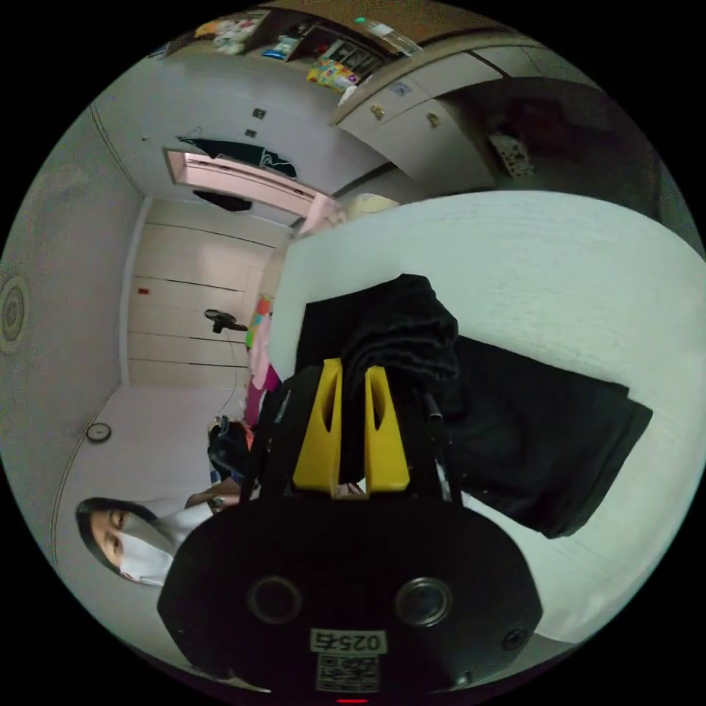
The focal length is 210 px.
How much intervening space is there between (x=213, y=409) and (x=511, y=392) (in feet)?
12.78

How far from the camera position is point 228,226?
2435 millimetres

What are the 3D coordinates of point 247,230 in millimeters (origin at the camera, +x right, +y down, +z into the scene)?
(-1709, -2031, 2627)

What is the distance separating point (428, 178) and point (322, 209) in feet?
6.16

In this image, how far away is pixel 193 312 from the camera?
2.57 m

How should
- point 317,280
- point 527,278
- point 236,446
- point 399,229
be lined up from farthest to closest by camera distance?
point 236,446 → point 317,280 → point 399,229 → point 527,278

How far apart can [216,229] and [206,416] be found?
300.0 centimetres

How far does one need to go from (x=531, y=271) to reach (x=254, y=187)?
127.06 inches

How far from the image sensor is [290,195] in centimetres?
226.8

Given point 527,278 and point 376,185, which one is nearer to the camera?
point 527,278

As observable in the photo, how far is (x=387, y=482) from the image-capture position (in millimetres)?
58

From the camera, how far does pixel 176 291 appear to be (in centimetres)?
233.1

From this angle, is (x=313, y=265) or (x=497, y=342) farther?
(x=313, y=265)

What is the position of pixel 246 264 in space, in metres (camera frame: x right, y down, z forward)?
(-1.737, -1.515, 2.824)

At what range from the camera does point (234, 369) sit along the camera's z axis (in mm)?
3224

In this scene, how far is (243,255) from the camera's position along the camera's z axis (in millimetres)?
2747

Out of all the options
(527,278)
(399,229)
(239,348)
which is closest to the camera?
(527,278)

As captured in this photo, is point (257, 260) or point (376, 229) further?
point (257, 260)

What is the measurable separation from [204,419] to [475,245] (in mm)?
3950

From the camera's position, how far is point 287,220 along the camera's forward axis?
2761 mm

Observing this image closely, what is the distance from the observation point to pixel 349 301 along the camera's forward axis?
35.5 centimetres

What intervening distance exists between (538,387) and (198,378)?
394.8cm

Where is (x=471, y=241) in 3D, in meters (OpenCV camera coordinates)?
(0.137, -0.141, 0.201)
